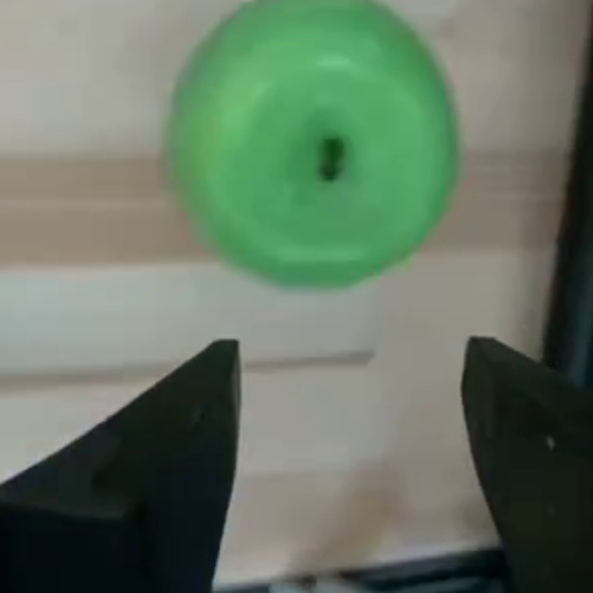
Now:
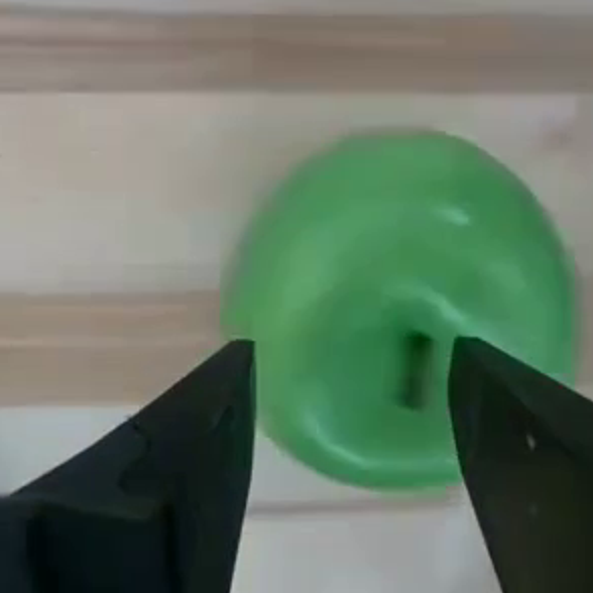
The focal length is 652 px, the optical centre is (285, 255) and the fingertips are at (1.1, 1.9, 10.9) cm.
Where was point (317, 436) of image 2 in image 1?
[255, 243]
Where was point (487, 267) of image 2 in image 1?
[389, 91]
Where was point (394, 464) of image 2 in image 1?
[327, 256]
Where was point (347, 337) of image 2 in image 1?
[277, 141]
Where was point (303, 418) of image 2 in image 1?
[241, 227]
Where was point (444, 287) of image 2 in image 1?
[355, 101]
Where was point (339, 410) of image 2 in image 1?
[272, 209]
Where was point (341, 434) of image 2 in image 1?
[275, 229]
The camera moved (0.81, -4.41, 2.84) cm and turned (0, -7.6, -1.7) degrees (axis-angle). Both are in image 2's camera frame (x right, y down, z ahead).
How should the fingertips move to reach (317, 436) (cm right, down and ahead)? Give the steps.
Same point in image 1: (255, 243)
Lens distortion: small
Corrected for the turn = (255, 243) rotated by (0, 7.6, 1.7) degrees = (342, 243)
Parallax in y = 243 − 436 = -193 px
Pixels from centre = 243 − 255 = -12 px
Depth = (focal length × move down − pixels from centre × move ahead) ÷ parallax = (652 × (-4.41) − (-12) × 2.84) ÷ (-193) = (-2875.32 − (-34.08)) ÷ (-193) = -2841.24 ÷ (-193) = 14.7 cm
Right of the camera = (x − centre x) × depth ÷ focal length = (317 − 285) × 14.7 ÷ 652 = 0.7 cm
Down from the camera = (y − centre y) × depth ÷ focal length = (436 − 255) × 14.7 ÷ 652 = 4.1 cm
Offset = (right, down, depth) − fingertips = (0.7, 4.1, 14.7) − (1.1, 1.9, 10.9) = (-0.4, 2.2, 3.8) cm
Between the fingers? no
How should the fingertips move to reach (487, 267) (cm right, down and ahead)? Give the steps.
Same point in image 1: (389, 91)
Lens distortion: small
Corrected for the turn = (389, 91) rotated by (0, 7.6, 1.7) degrees = (485, 90)
Parallax in y = 90 − 267 = -177 px
Pixels from centre = 90 − 255 = -165 px
Depth = (focal length × move down − pixels from centre × move ahead) ÷ parallax = (652 × (-4.41) − (-165) × 2.84) ÷ (-177) = (-2875.32 − (-468.6)) ÷ (-177) = -2406.72 ÷ (-177) = 13.6 cm
Right of the camera = (x − centre x) × depth ÷ focal length = (487 − 285) × 13.6 ÷ 652 = 4.2 cm
Down from the camera = (y − centre y) × depth ÷ focal length = (267 − 255) × 13.6 ÷ 652 = 0.3 cm
Offset = (right, down, depth) − fingertips = (4.2, 0.3, 13.6) − (1.1, 1.9, 10.9) = (3.1, -1.6, 2.7) cm
Between the fingers? no
